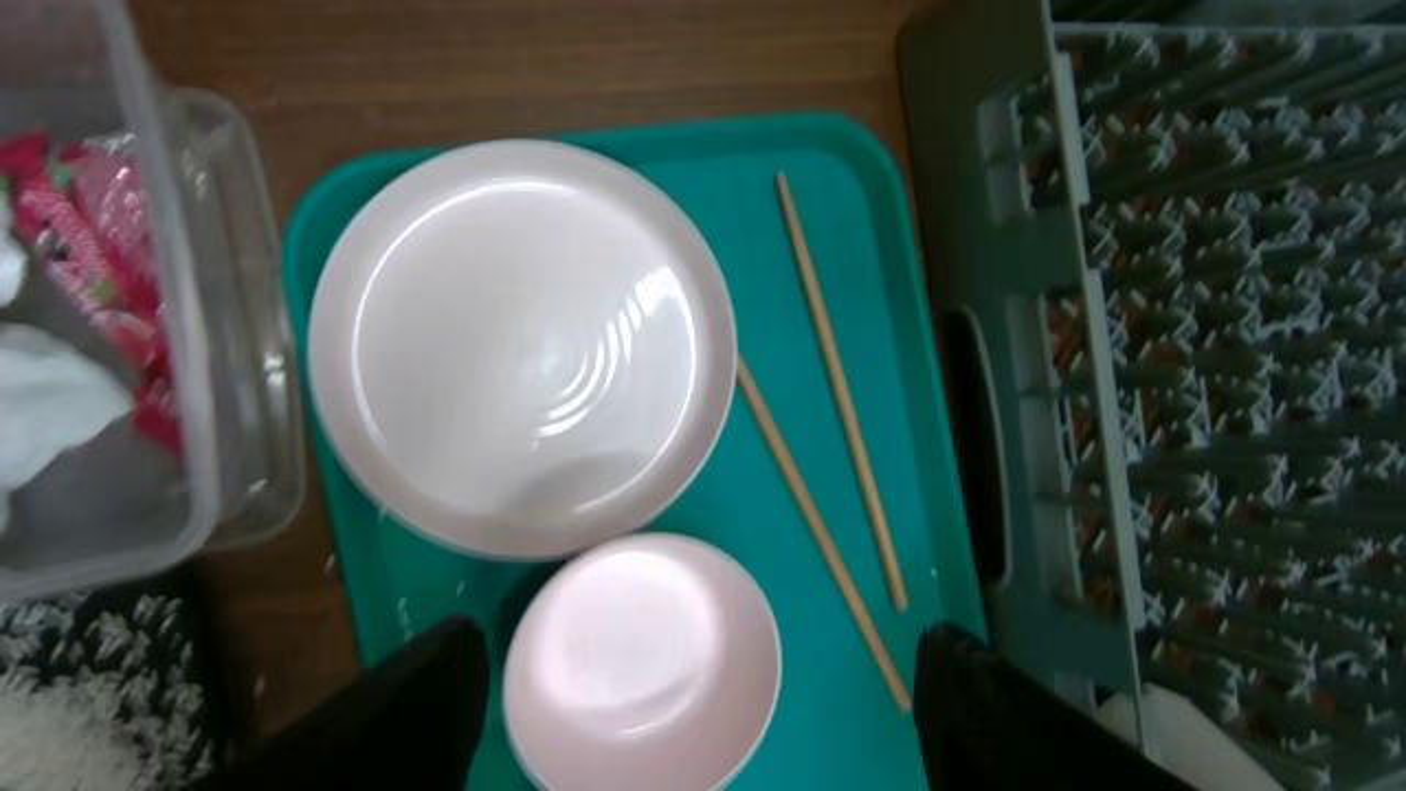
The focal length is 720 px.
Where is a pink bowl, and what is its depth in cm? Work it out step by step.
Location: (640, 664)
Edge pixels: (506, 662), (780, 662)
Apparent size = 780 - 506 = 274 px
True size ≈ 11.9 cm
Depth = focal length · true size / apparent size = 720 · 11.9 / 274 = 31.3 cm
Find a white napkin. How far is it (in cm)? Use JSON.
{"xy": [45, 407], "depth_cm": 26.7}
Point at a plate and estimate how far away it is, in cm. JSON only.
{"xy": [523, 341], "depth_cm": 33.4}
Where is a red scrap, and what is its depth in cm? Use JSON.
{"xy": [91, 209], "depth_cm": 26.8}
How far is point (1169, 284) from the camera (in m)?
0.427
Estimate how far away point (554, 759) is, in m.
0.301
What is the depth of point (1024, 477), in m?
0.359
